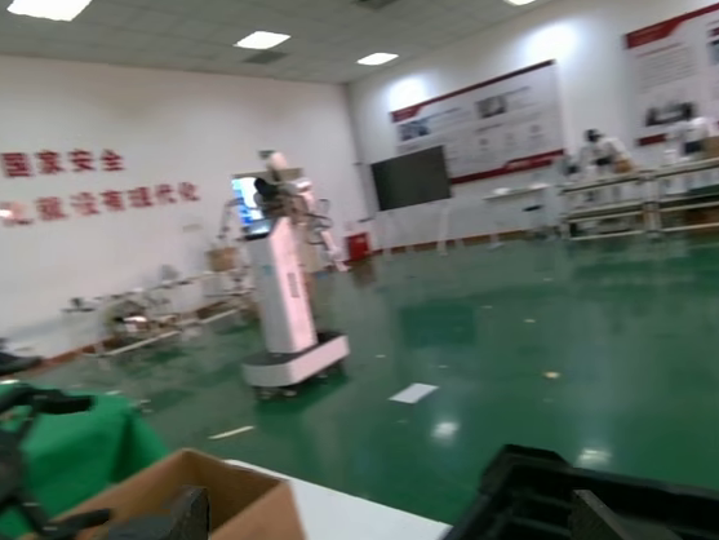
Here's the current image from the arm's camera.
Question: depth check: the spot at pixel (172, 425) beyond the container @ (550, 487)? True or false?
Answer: true

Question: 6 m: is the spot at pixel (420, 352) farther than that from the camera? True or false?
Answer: false

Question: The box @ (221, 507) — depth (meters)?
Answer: about 0.72 m

